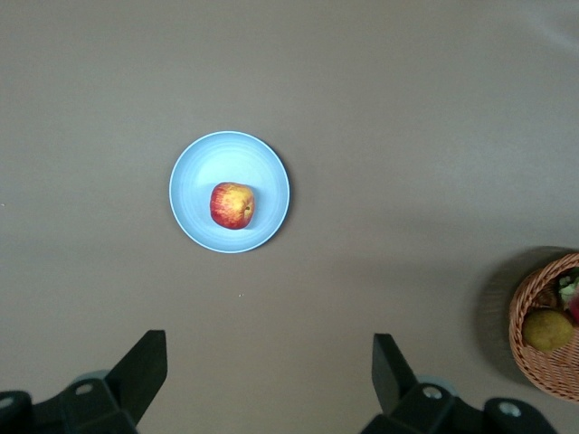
To land the fingertips on the apple at (232, 205), translate the gripper 8cm to the left, 5cm up and 37cm forward.
